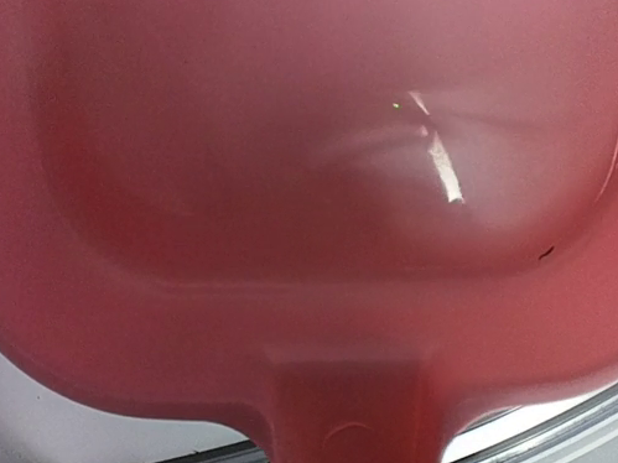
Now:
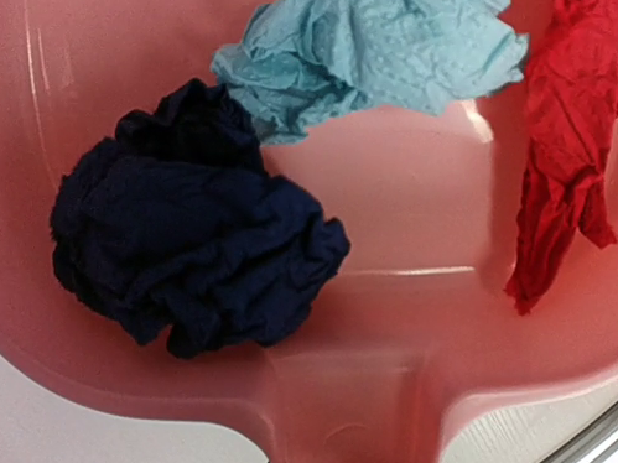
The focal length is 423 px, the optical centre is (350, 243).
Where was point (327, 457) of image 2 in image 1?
moved
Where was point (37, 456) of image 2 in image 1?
out of view
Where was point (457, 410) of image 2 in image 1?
moved
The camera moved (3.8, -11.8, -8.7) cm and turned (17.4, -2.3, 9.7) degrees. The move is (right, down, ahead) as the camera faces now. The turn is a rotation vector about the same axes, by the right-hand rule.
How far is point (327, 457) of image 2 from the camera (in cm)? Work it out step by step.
In image 1: it moved, so can't triangulate
Depth by eye ≈ 5.8 cm
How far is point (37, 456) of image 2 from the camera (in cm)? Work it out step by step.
In image 1: out of view, so can't triangulate
Depth by eye ≈ 22.5 cm
